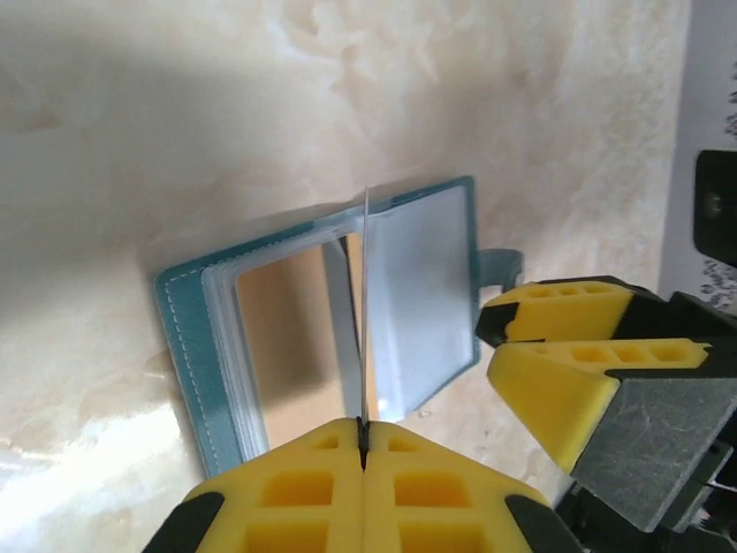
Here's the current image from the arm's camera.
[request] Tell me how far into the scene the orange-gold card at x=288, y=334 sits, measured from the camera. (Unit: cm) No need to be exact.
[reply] 15 cm.
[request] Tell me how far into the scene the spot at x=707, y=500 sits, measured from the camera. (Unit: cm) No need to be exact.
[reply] 15 cm.
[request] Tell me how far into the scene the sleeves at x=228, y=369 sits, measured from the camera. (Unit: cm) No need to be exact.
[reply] 14 cm.
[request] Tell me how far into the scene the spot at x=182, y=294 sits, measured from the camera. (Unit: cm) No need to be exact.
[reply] 13 cm.
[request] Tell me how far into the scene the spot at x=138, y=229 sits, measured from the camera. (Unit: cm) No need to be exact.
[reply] 12 cm.
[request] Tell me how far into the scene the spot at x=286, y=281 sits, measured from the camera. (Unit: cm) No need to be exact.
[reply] 15 cm.
